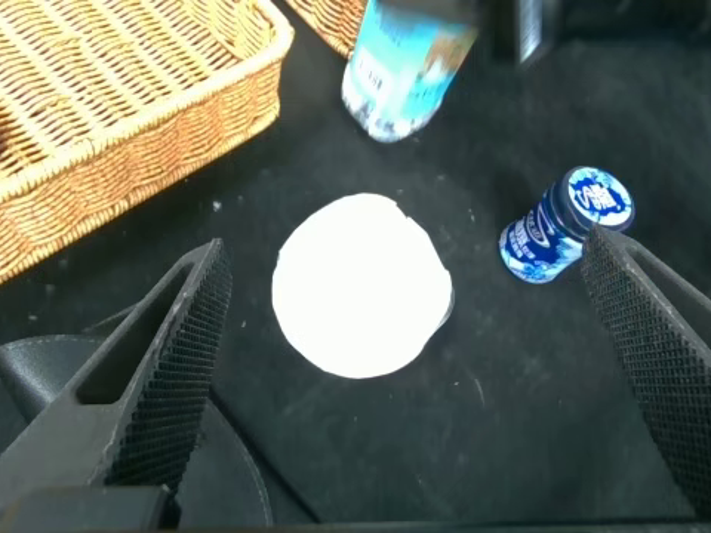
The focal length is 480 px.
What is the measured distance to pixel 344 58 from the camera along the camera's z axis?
14.73 inches

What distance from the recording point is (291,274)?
0.26 metres

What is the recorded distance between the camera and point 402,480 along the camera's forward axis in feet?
0.85

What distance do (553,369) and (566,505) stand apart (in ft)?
0.26

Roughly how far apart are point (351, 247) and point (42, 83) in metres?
0.22

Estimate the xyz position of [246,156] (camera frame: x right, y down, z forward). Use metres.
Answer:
(-0.072, -0.073, 0.318)

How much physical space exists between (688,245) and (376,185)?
266mm

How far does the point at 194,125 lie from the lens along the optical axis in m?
0.27

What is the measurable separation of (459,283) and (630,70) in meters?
0.32

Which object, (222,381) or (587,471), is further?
(587,471)

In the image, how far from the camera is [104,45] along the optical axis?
31.8 cm

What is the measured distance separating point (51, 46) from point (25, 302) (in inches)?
6.71

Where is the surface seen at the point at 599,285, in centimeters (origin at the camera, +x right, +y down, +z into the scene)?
(6.0, 0.5, 11.7)

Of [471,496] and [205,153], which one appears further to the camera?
[205,153]

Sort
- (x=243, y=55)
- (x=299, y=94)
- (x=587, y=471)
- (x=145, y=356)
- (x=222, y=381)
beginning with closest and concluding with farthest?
(x=145, y=356)
(x=222, y=381)
(x=587, y=471)
(x=243, y=55)
(x=299, y=94)

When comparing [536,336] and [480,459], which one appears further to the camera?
[536,336]

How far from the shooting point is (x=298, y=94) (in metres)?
0.35

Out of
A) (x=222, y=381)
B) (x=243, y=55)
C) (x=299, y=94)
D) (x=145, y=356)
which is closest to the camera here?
(x=145, y=356)

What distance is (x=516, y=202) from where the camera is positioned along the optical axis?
35.8 centimetres

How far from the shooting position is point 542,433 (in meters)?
0.29

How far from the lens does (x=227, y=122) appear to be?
11.57 inches

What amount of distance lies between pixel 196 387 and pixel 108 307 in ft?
0.63

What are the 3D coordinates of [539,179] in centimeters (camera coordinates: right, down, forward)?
(14.6, -6.8, 37.3)
